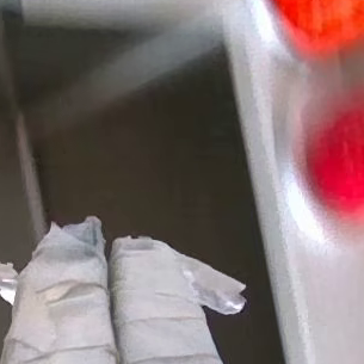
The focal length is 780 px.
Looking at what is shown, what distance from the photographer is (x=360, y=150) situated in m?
0.525

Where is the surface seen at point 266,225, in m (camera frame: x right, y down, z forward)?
(0.053, 0.030, 0.533)

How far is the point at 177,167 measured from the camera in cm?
56.9

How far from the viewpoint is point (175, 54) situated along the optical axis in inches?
21.68

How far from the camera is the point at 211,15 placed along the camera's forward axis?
0.519 m

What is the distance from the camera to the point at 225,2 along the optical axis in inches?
20.84

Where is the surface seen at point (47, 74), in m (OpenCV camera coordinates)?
(-0.093, -0.073, 0.535)

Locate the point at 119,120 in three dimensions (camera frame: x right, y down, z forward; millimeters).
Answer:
(-50, -46, 598)

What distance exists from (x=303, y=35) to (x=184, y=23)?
8.5cm

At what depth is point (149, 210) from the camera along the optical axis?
586mm

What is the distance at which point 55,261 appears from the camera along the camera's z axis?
0.121m

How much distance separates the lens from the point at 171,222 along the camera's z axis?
0.576 meters

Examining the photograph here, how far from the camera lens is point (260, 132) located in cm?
53.5
